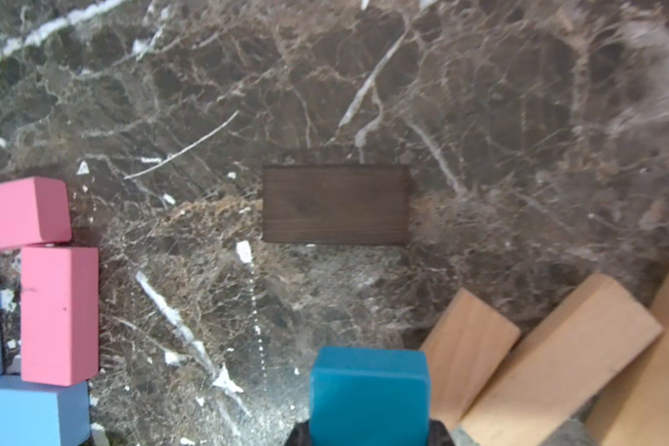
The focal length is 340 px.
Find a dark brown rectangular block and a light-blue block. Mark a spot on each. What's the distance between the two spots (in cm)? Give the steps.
Dark brown rectangular block: pixel (337, 203), depth: about 13.4 cm
Light-blue block: pixel (367, 385), depth: about 8.0 cm
Offset in the image plane: about 4.8 cm
Depth offset = 13.4 - 8.0 = 5.4 cm
Distance = sqrt(offset in the image plane^2 + depth offset^2) = sqrt(4.8^2 + 5.4^2) = 7.2 cm
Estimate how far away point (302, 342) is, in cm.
15.4
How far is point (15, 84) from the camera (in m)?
0.176
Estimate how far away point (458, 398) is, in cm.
12.9
